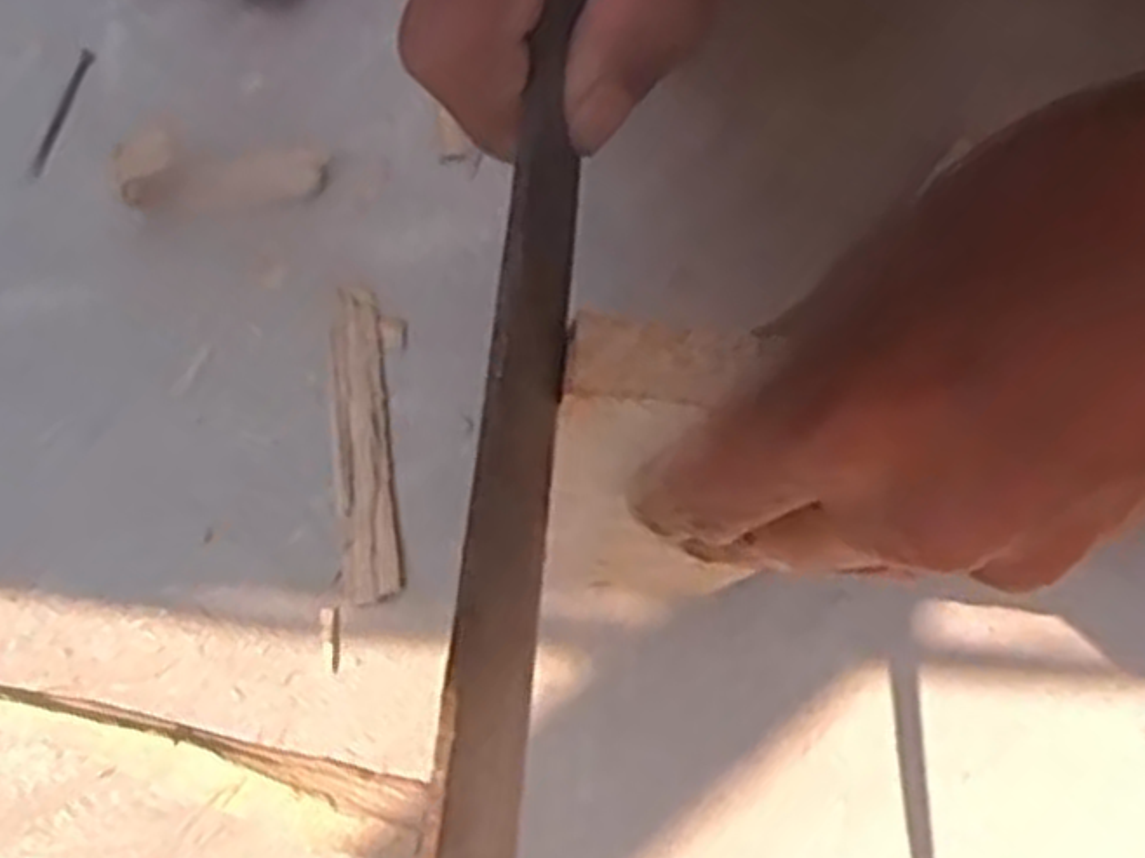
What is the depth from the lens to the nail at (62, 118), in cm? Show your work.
Edges: (91, 49), (31, 178)
Physical span across the view ≈ 5.2 cm
Span in pixels = √((91 - 31)² + (178 - 49)²) = 142 px
Focal length ≈ 1250 px
Depth = focal length × physical span / span in pixels = 1250 × 5.2 / 142 = 45.8 cm
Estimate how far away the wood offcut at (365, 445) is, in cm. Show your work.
Edges: (367, 290), (365, 606)
Physical span across the view ≈ 10.7 cm
Span in pixels = √((367 - 365)² + (606 - 290)²) = 316 px
Depth = focal length × physical span / span in pixels = 1250 × 10.7 / 316 = 42.3 cm
